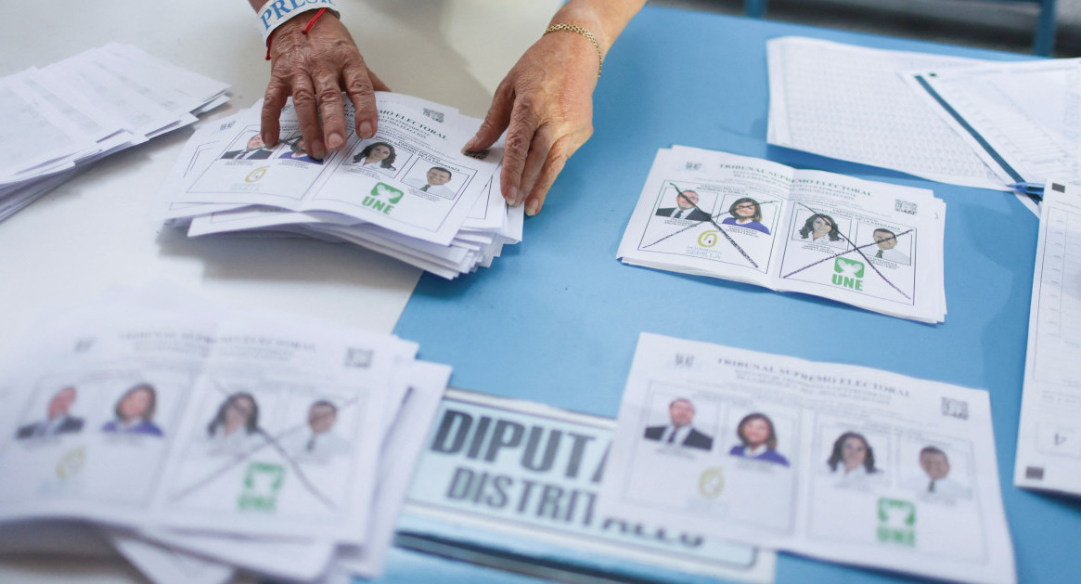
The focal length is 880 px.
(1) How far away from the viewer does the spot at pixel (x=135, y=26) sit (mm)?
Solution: 833mm
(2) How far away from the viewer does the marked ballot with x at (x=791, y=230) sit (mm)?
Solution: 626mm
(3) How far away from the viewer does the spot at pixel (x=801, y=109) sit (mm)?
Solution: 747mm
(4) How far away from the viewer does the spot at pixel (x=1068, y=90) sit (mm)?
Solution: 758mm
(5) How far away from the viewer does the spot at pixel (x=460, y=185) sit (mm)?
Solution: 622mm
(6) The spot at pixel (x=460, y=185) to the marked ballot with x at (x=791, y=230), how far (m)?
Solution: 0.239m
